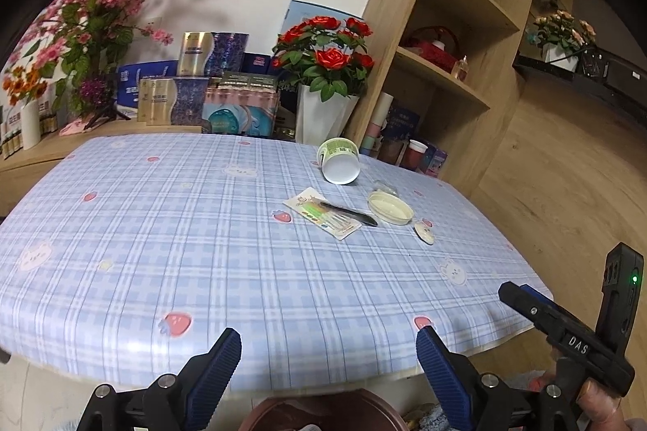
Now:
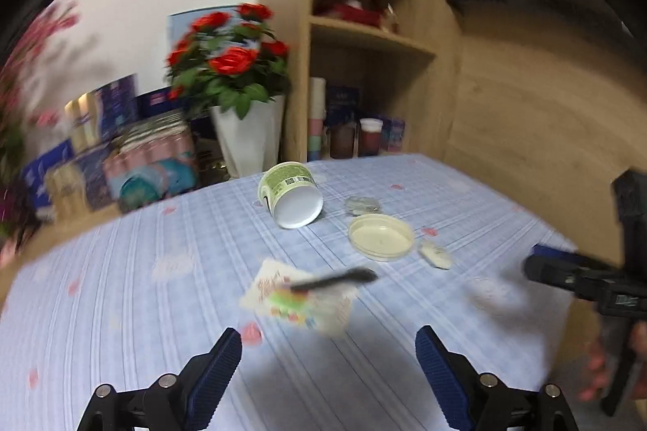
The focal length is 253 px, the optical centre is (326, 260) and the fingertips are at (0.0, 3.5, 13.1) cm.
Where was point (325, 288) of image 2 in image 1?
[341, 214]
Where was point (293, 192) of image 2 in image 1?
[342, 157]
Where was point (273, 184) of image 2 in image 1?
[330, 148]
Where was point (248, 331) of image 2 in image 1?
[283, 215]
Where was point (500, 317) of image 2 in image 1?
[458, 286]
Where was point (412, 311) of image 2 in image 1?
[393, 250]
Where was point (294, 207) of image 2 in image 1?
[339, 169]
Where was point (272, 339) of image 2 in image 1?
[297, 223]
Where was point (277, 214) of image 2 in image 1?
[325, 168]
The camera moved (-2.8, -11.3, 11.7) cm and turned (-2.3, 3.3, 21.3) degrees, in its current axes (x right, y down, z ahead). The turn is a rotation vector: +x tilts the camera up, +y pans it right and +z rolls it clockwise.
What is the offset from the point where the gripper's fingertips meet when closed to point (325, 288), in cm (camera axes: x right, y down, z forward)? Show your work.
In image 1: (341, 214)
Lens distortion: small
With the camera's turn undone = (341, 214) rotated by (2.3, -3.3, -21.3) degrees = (307, 204)
Shift in y = 204 - 288 = -84 px
Pixels from centre = 204 - 260 = -56 px
Depth = (focal length × move down - pixels from centre × move ahead) / shift = (253 × (-11.3) - (-56) × 11.7) / (-84) = (-2858.9 - (-655.2)) / (-84) = -2203.7 / (-84) = 26.2 cm
Right of the camera = (x - centre x) × depth / focal length = (325 - 326) × 26.2 / 253 = -0.1 cm
Down from the camera = (y - centre y) × depth / focal length = (288 - 260) × 26.2 / 253 = 2.9 cm
From the fingertips = (right, down, depth) - fingertips = (-0.1, 2.9, 26.2) - (0.0, 3.5, 13.1) = (-0.1, -0.6, 13.1) cm
Between the fingers? no
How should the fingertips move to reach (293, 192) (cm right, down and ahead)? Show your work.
In image 1: (342, 157)
Lens distortion: too large to triangulate
Estimated depth ≈ 31.2 cm
Right of the camera ≈ -4.2 cm
Down from the camera ≈ -8.6 cm
From the fingertips = (right, down, depth) - fingertips = (-4.2, -8.6, 31.2) - (0.0, 3.5, 13.1) = (-4.2, -12.1, 18.1) cm
Between the fingers? no
